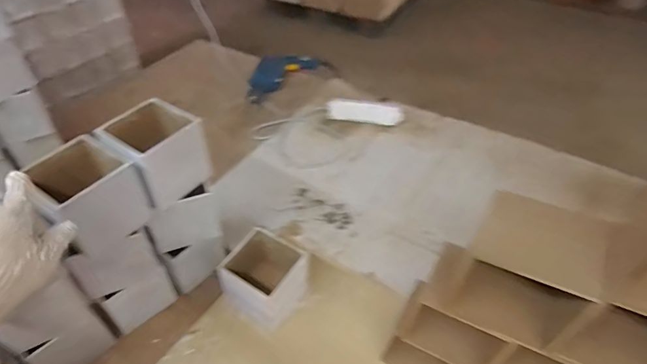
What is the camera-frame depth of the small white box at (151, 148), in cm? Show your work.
Edges: (129, 109), (196, 189)
Real size parallel to the image plane ≈ 16.7 cm
Apparent size = sqrt((196 - 129)^2 + (189 - 109)^2) = 104 px
Focal length ≈ 390 px
Distance from the camera = focal length * real size / apparent size = 390 * 16.7 / 104 = 62.6 cm
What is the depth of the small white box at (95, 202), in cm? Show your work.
Edges: (67, 142), (126, 237)
Real size parallel to the image plane ≈ 16.4 cm
Apparent size = sqrt((126 - 67)^2 + (237 - 142)^2) = 112 px
Distance from the camera = focal length * real size / apparent size = 390 * 16.4 / 112 = 57.1 cm
